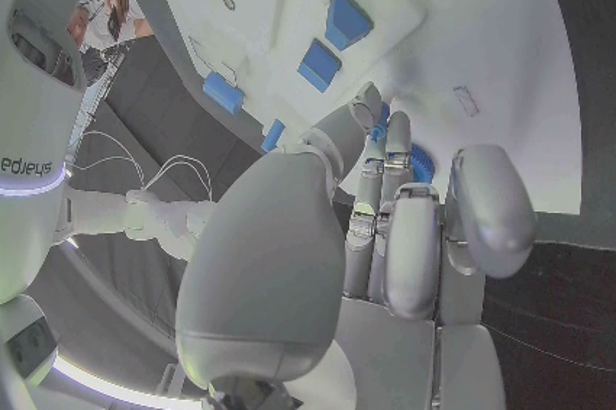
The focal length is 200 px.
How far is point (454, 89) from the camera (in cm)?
9.4
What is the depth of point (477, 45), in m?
0.066
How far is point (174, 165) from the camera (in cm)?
101.6
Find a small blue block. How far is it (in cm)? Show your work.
Position in the image: (319, 65)
Opposite edges: (309, 81), (328, 50)
Apparent size = sqrt((328 - 309)^2 + (81 - 50)^2) = 36 px
Physical size ≈ 2.0 cm
Distance = focal length * physical size / apparent size = 200 * 2.0 / 36 = 11.1 cm
